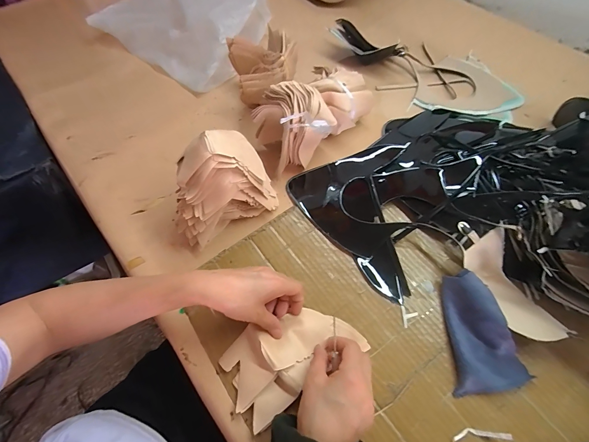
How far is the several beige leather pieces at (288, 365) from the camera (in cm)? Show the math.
Endpoints: (236, 411), (351, 325)
Actual span ≈ 18.0 cm
Span in the image = √((351 − 236)² + (411 − 325)²) = 144 px
Focal length ≈ 290 px
Depth = focal length × actual span / span in the image = 290 × 18.0 / 144 = 36.2 cm
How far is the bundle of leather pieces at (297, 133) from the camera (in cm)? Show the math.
Endpoints: (266, 90), (306, 166)
Actual span ≈ 14.6 cm
Span in the image = √((306 − 266)² + (166 − 90)²) = 86 px
Depth = focal length × actual span / span in the image = 290 × 14.6 / 86 = 49.2 cm
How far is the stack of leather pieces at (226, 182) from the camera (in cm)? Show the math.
Endpoints: (175, 225), (267, 175)
Actual span ≈ 15.3 cm
Span in the image = √((267 − 175)² + (225 − 175)²) = 105 px
Depth = focal length × actual span / span in the image = 290 × 15.3 / 105 = 42.3 cm
